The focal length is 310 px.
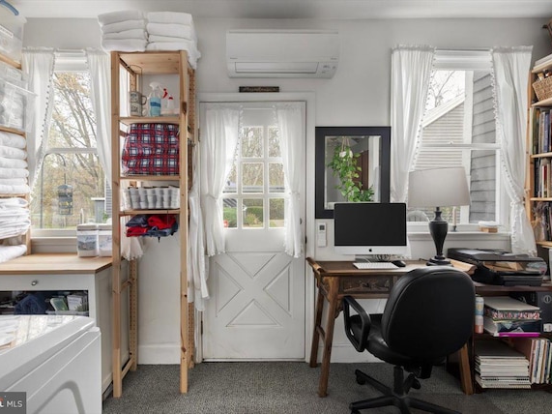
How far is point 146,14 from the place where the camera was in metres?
2.12

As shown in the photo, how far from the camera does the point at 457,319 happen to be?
1.70 meters

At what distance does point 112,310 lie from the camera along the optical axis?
7.39ft

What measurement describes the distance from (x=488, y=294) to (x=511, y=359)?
0.44 meters

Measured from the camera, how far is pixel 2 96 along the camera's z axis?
7.12 ft

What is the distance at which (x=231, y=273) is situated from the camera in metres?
2.65

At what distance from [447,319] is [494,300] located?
1.04 m

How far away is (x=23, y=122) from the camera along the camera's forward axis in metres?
2.36

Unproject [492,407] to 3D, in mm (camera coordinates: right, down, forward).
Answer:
(1422, 1319, 2104)

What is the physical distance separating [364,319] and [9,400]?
1.62 metres

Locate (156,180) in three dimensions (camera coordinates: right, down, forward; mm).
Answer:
(-925, -205, 2407)

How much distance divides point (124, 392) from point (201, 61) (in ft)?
8.44

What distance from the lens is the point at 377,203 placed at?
7.85 ft

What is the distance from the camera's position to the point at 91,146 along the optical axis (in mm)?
2643

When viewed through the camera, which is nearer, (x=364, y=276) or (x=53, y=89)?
(x=364, y=276)

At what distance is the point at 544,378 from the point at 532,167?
1574 mm

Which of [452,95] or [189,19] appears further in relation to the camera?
[452,95]

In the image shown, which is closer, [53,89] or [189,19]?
[189,19]

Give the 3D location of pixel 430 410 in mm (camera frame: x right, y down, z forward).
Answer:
(905, 1192, 1867)

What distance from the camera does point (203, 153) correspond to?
2555mm

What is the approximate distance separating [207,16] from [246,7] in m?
0.35
